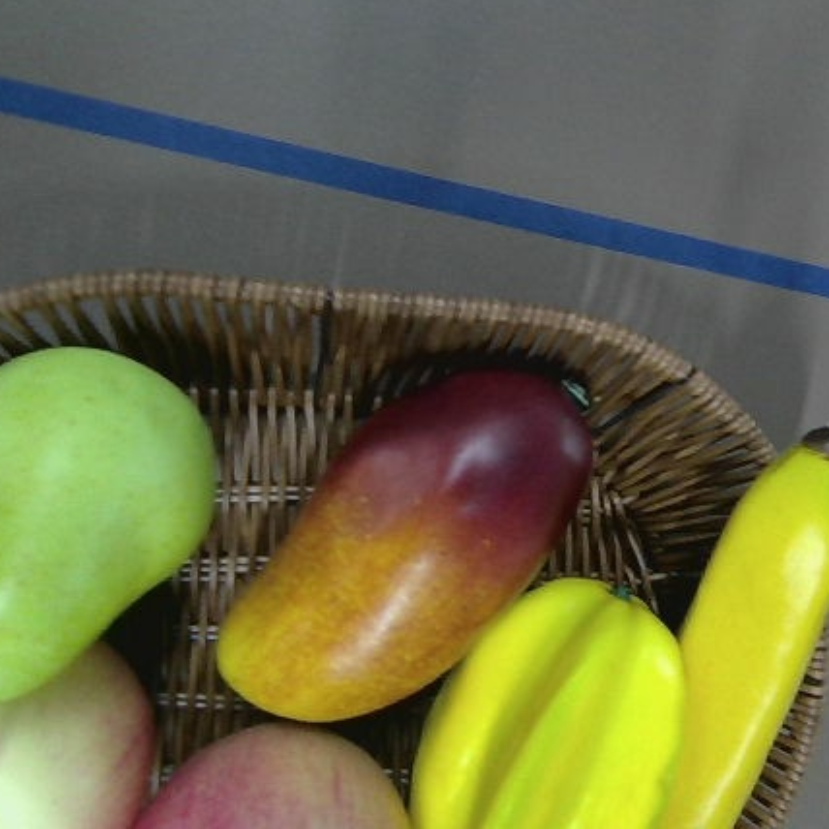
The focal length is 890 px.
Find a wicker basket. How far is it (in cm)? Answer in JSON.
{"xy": [285, 365], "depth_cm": 26.4}
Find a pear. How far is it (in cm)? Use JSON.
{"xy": [61, 494], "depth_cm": 20.4}
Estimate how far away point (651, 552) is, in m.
0.30
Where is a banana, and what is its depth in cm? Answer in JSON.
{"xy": [779, 562], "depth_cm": 24.0}
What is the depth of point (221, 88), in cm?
27.2
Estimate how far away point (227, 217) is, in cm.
27.6
